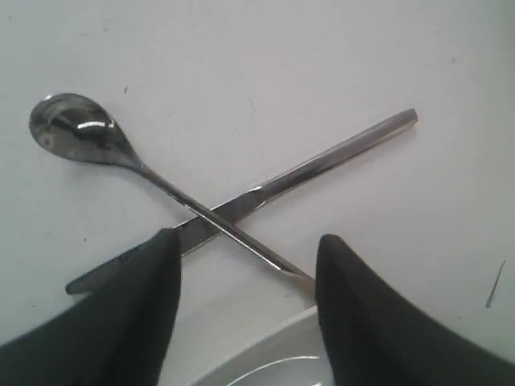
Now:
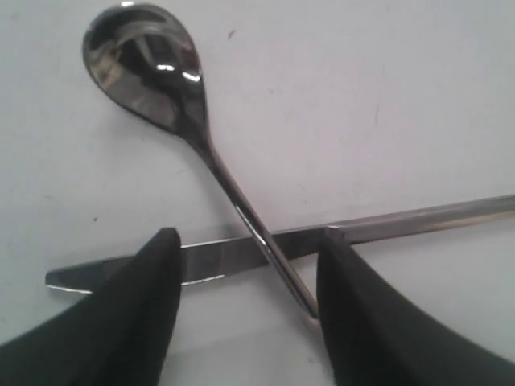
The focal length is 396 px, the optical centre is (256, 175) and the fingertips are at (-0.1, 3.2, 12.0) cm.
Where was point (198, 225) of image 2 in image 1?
[157, 220]
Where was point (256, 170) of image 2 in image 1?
[181, 169]
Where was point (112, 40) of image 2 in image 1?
[44, 122]
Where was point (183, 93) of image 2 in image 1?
[105, 137]
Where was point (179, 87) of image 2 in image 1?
[100, 134]
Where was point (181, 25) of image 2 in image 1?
[83, 96]
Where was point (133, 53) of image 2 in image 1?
[60, 124]
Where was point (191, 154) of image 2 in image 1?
[131, 174]
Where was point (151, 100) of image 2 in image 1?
[83, 147]
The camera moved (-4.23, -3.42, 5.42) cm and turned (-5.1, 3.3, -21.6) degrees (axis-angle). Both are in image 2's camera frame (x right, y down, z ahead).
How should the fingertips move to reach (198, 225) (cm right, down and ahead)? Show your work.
Match in image 1: (157, 220)
Lens distortion: small
Corrected for the turn = (157, 220) rotated by (5.1, -3.3, 21.6) degrees = (130, 141)
Parallax in y = 141 - 225 = -84 px
Pixels from centre = 141 - 175 = -34 px
Depth = (focal length · move down - pixels from centre · move ahead) / parallax = (396 · (-3.42) - (-34) · 5.42) / (-84) = (-1354.32 - (-184.28)) / (-84) = -1170.04 / (-84) = 13.9 cm
Right of the camera = (x - centre x) · depth / focal length = (198 - 256) · 13.9 / 396 = -2.0 cm
Down from the camera = (y - centre y) · depth / focal length = (225 - 175) · 13.9 / 396 = 1.8 cm
From the fingertips = (right, down, depth) - fingertips = (-2.0, 1.8, 13.9) - (-0.1, 3.2, 12.0) = (-1.9, -1.4, 1.9) cm
Between the fingers? no
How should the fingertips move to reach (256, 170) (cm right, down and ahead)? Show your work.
Match in image 1: (181, 169)
Lens distortion: small
Corrected for the turn = (181, 169) rotated by (5.1, -3.3, 21.6) degrees = (171, 102)
Parallax in x = 171 - 256 = -85 px
Pixels from centre = 171 - 256 = -85 px
Depth = (focal length · move right - pixels from centre · move ahead) / parallax = (396 · (-4.23) - (-85) · 5.42) / (-85) = (-1675.08 - (-460.7)) / (-85) = -1214.38 / (-85) = 14.3 cm
Right of the camera = (x - centre x) · depth / focal length = (256 - 256) · 14.3 / 396 = 0.0 cm
Down from the camera = (y - centre y) · depth / focal length = (170 - 175) · 14.3 / 396 = -0.2 cm
From the fingertips = (right, down, depth) - fingertips = (0.0, -0.2, 14.3) - (-0.1, 3.2, 12.0) = (0.1, -3.4, 2.3) cm
Between the fingers? no
